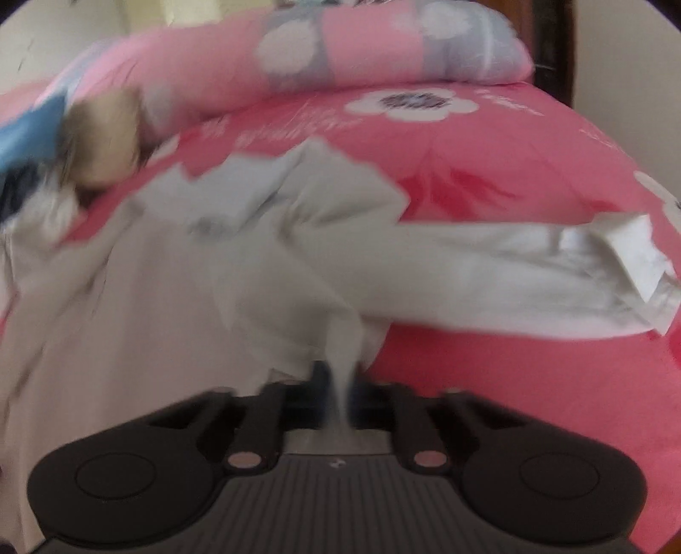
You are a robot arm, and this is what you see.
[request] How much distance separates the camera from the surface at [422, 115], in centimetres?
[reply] 44.9 centimetres
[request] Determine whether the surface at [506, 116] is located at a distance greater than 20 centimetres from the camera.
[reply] yes
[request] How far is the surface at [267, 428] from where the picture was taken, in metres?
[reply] 0.067 metres
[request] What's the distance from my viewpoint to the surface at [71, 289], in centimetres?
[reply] 26.6 centimetres
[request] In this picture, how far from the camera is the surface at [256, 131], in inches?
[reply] 19.6 inches
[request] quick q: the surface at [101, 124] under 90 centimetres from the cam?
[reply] yes
